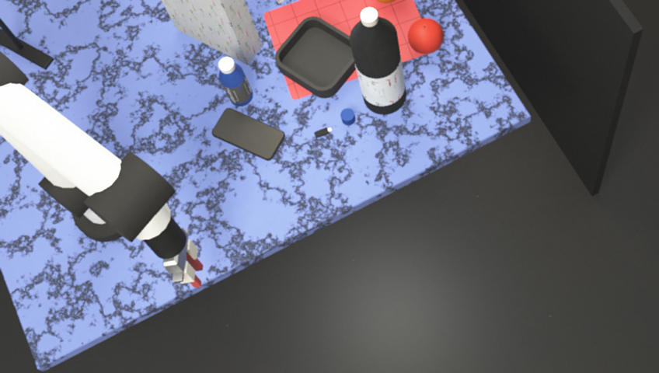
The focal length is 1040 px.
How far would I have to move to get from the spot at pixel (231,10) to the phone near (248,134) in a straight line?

roughly 26 centimeters

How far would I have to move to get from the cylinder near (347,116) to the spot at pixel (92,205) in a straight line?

roughly 63 centimeters

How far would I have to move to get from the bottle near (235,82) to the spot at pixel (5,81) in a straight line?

roughly 54 centimeters

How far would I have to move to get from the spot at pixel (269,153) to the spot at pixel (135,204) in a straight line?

roughly 51 centimeters

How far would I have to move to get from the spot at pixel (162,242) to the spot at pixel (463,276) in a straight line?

roughly 111 centimeters

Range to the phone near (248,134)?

roughly 211 centimeters

